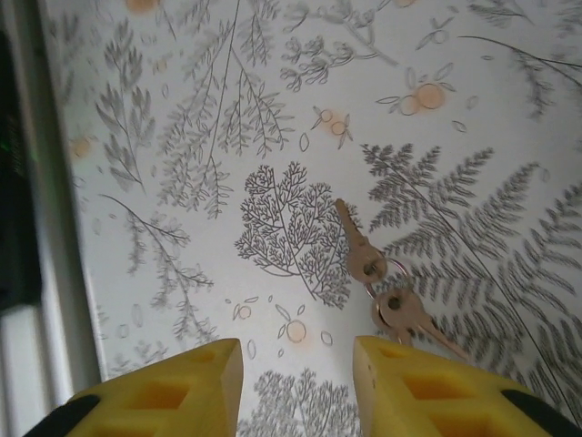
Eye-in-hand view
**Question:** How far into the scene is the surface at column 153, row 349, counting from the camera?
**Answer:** Roughly 6.8 inches from the viewpoint.

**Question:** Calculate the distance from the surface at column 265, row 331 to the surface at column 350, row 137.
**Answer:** Straight line: 3.9 inches.

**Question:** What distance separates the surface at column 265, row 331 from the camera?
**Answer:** 6.3 inches from the camera.

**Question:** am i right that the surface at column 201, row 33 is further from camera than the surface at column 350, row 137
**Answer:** Yep.

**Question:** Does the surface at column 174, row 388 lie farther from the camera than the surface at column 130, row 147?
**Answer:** Nope.

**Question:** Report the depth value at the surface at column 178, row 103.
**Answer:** It's roughly 7.8 inches from the lens.

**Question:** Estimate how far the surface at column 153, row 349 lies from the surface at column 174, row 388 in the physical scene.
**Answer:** About 4.6 inches, straight-line.

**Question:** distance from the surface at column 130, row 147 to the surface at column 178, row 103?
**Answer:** Straight line: 1.5 inches.

